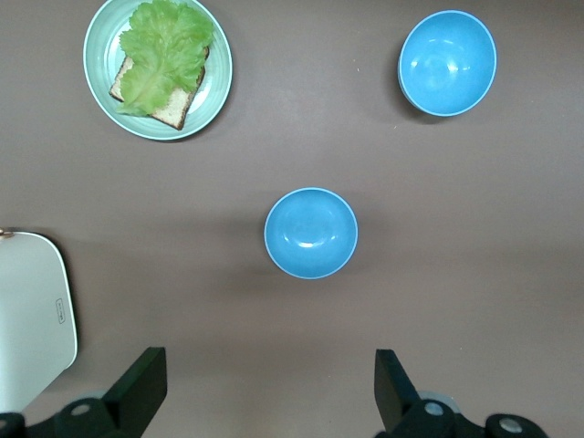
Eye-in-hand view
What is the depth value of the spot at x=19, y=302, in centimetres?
About 43.6 cm
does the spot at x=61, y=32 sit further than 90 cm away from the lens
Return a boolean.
False
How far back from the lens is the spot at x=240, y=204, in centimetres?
About 54.3 cm
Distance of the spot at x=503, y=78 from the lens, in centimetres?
About 52.3 cm
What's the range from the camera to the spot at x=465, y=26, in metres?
About 0.483 m
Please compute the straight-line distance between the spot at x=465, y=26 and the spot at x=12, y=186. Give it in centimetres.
About 69.2 cm
